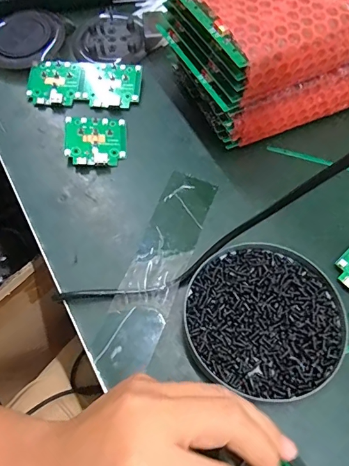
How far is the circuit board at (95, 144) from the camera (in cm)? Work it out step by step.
Endpoints: (64, 141), (126, 141)
Real size ≈ 6.0 cm
Size in the image = 126 - 64 = 62 px
Focal length ≈ 410 px
Distance = focal length * real size / size in the image = 410 * 6.0 / 62 = 39.7 cm
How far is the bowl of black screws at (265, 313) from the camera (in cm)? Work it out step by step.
Endpoints: (184, 322), (347, 322)
Real size ≈ 12.1 cm
Size in the image = 347 - 184 = 163 px
Distance = focal length * real size / size in the image = 410 * 12.1 / 163 = 30.4 cm
